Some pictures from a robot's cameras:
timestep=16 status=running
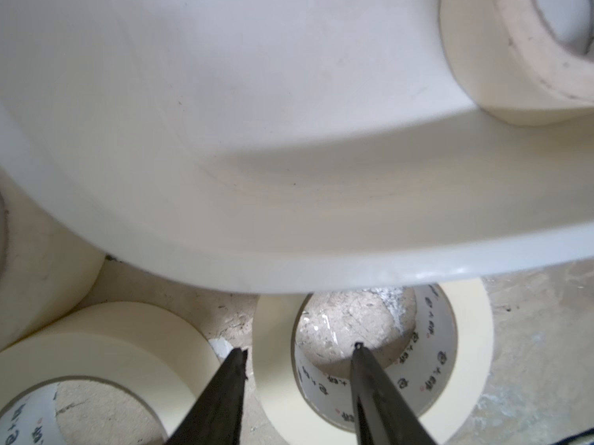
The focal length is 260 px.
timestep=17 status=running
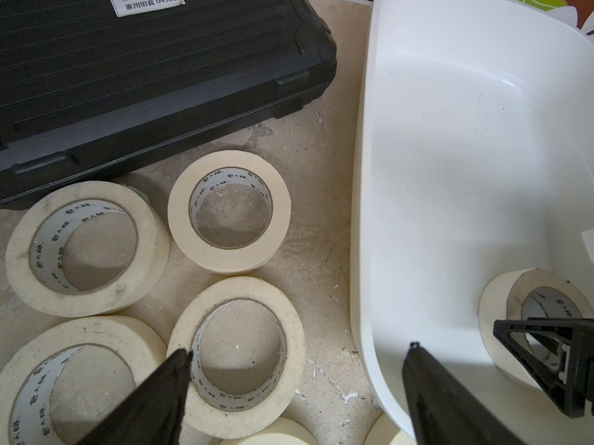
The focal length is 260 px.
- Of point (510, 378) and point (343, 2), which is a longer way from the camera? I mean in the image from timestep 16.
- point (510, 378)
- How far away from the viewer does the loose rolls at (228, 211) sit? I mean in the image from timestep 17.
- 29.3 centimetres
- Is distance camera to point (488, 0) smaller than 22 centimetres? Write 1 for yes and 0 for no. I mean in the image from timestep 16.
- 1
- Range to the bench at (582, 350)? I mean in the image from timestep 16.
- 17.2 centimetres
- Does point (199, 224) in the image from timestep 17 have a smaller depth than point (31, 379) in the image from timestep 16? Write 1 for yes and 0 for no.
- 0
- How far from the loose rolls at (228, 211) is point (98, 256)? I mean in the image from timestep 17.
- 12.9 centimetres
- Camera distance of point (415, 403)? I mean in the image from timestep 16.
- 13.5 centimetres
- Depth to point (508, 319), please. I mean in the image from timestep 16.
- 16.7 centimetres
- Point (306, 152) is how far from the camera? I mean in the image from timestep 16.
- 14.5 centimetres
